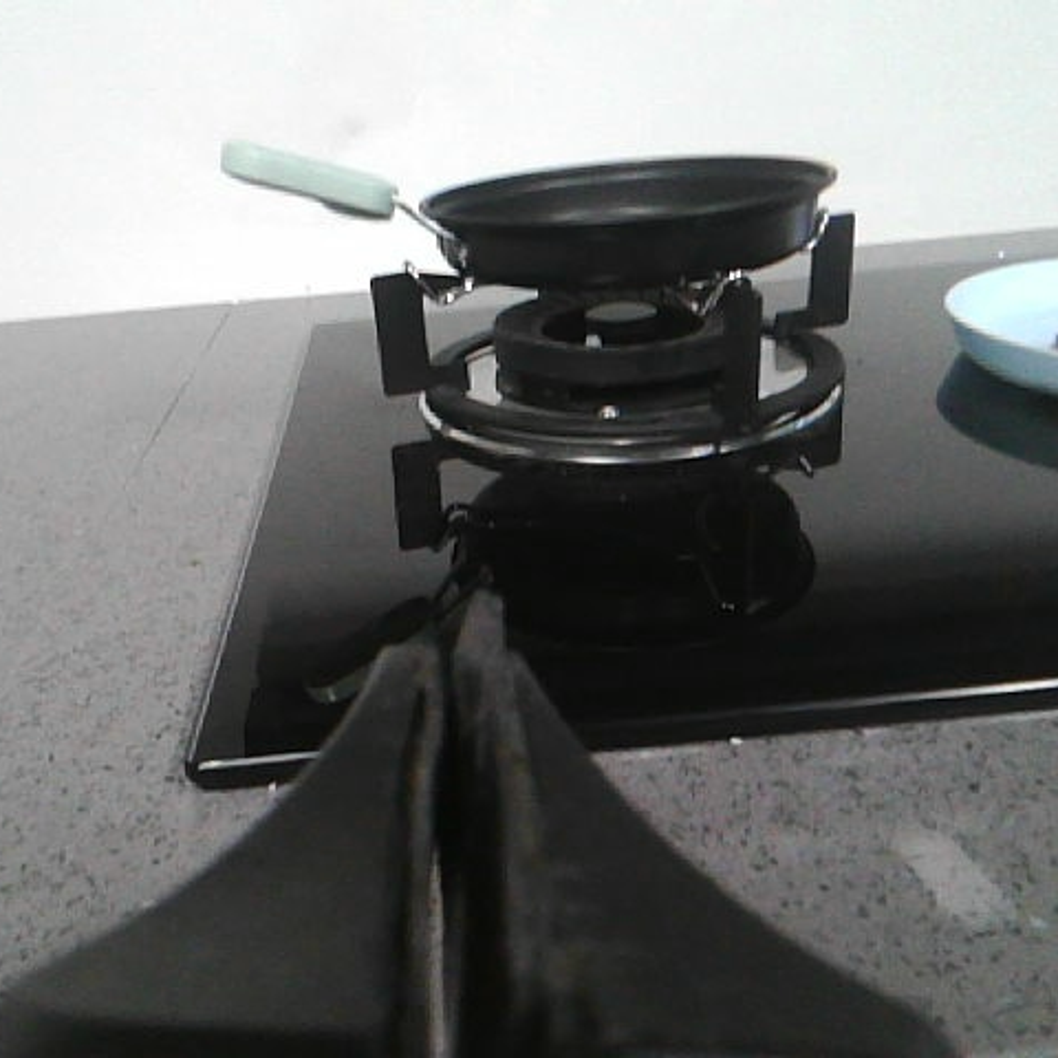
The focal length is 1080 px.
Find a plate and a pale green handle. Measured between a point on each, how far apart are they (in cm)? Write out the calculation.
Plate: pixel (1012, 309), depth ≈ 49.6 cm
Pale green handle: pixel (360, 192), depth ≈ 39.9 cm
Difference in the image plane ≈ 28.9 cm
Depth difference = 49.6 − 39.9 = 9.7 cm
Distance = √(difference in the image plane² + depth difference²) = √(28.9² + 9.7²) = 30.5 cm
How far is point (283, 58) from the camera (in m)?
0.669
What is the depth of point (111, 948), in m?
0.061
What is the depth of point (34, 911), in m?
0.219
